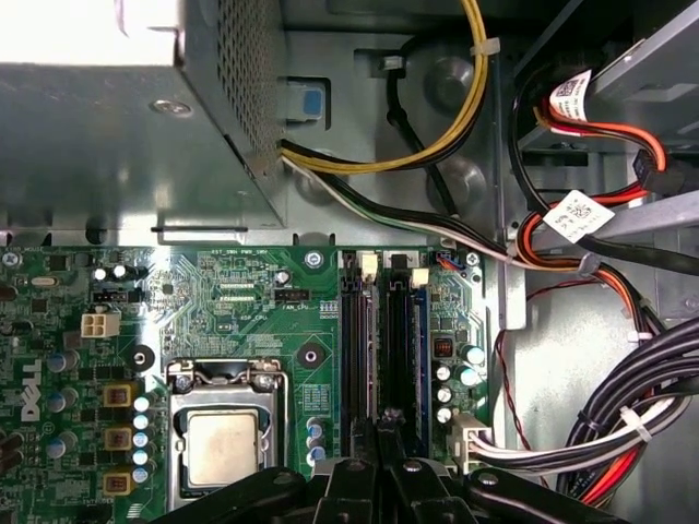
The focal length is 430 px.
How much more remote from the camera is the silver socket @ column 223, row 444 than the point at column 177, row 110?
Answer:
4.5 in.
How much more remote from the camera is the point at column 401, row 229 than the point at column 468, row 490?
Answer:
4.4 in.
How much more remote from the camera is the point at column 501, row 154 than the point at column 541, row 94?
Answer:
1.9 in.
